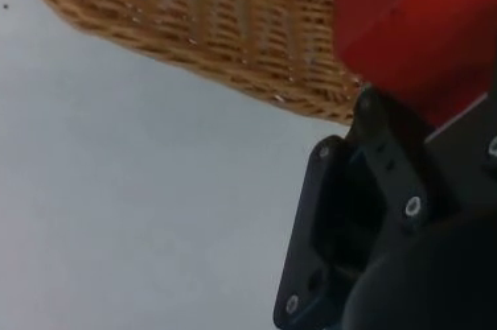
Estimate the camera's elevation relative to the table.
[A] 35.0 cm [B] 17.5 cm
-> [A] 35.0 cm
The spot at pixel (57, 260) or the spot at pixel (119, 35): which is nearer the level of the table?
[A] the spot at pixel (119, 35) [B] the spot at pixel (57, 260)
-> [B] the spot at pixel (57, 260)
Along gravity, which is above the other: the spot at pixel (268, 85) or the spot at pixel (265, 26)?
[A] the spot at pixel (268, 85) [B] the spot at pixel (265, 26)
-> [A] the spot at pixel (268, 85)
